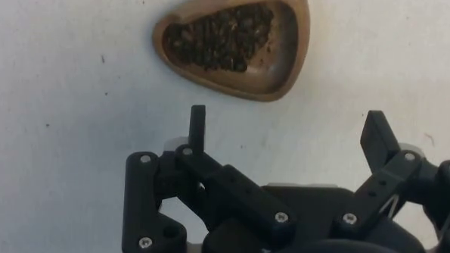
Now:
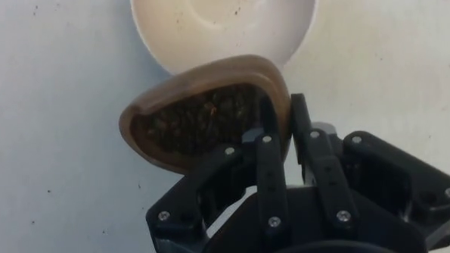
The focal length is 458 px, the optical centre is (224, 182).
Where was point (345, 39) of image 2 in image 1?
out of view
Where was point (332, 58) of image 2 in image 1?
out of view
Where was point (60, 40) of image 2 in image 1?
out of view
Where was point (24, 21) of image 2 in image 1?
out of view
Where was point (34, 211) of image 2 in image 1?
out of view
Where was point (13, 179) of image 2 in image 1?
out of view
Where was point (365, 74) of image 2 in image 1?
out of view
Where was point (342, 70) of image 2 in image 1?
out of view
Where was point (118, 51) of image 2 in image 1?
out of view
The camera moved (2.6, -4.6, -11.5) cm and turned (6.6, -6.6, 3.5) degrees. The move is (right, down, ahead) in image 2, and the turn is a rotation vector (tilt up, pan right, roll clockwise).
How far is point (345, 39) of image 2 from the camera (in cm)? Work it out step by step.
In image 1: out of view, so can't triangulate
Depth ≈ 35.9 cm
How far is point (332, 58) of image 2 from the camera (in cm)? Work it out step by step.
In image 1: out of view, so can't triangulate
Depth ≈ 36.8 cm
